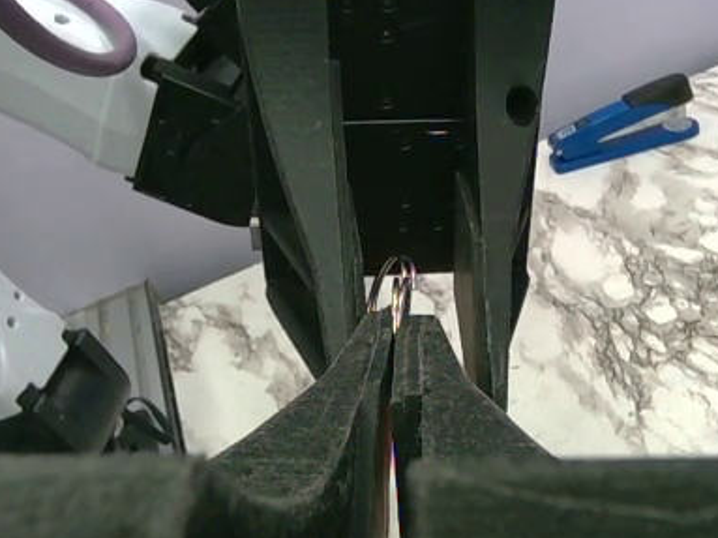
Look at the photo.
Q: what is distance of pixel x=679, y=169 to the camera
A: Approx. 664 millimetres
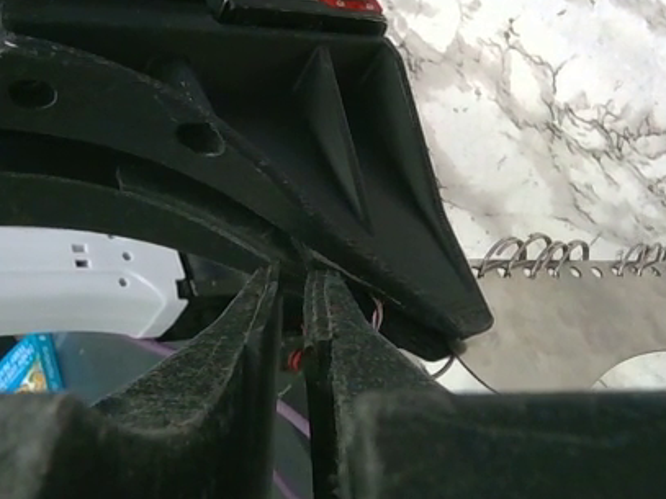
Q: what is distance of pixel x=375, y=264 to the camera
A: Approx. 147 millimetres
